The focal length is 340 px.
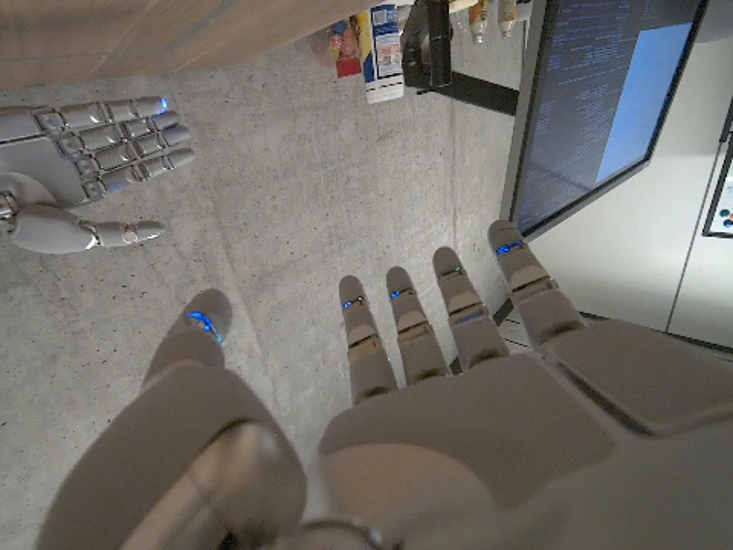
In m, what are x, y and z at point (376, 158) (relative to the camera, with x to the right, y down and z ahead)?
(0.035, -0.407, 1.316)

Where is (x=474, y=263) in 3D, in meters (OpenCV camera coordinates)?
(0.651, -0.059, 2.096)

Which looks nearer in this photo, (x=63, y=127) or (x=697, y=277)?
(x=63, y=127)

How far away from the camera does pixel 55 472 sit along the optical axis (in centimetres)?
72.8

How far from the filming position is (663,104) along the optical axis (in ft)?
2.753

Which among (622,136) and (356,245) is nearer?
(622,136)

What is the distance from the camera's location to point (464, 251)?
197.8cm

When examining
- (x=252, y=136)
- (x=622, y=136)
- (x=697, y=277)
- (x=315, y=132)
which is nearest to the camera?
(x=622, y=136)

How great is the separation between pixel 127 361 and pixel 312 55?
92.8 cm

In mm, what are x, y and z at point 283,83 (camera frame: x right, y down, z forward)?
(-239, -499, 980)

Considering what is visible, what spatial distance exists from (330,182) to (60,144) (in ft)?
2.918

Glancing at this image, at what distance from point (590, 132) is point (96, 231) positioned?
761 millimetres

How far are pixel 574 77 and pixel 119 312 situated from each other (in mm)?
996

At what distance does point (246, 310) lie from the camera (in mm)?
1023

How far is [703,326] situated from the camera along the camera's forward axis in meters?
1.869

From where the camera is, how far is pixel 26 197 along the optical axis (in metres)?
0.311

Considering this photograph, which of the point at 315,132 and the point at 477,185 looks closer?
the point at 315,132

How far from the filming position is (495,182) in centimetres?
211.4

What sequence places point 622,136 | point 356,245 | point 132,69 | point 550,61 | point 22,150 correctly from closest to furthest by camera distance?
point 22,150 < point 550,61 < point 132,69 < point 622,136 < point 356,245

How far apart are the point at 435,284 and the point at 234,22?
1481 millimetres

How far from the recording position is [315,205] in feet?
3.744

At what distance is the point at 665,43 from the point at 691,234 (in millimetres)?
1526

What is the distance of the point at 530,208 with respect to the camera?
58.9 cm
